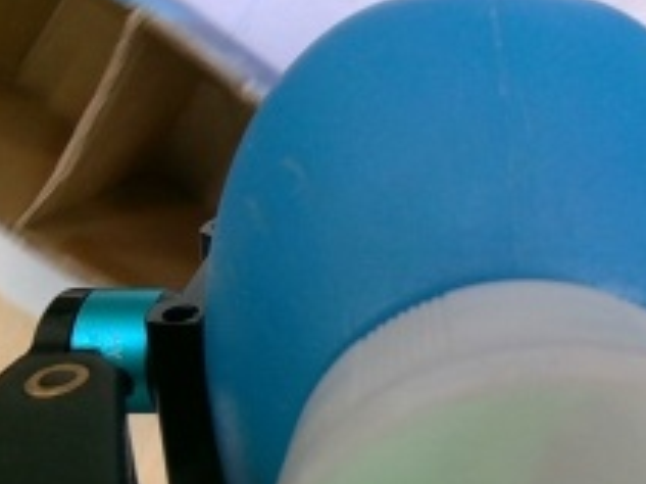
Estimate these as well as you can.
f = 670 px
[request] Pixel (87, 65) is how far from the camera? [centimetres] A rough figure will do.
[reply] 41 centimetres
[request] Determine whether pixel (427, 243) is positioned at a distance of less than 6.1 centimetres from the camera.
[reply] no
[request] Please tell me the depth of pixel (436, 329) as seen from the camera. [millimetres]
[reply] 72 millimetres
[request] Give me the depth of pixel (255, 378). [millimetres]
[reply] 90 millimetres
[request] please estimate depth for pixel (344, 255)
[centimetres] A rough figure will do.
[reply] 8 centimetres
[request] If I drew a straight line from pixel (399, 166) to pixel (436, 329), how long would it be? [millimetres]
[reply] 22 millimetres
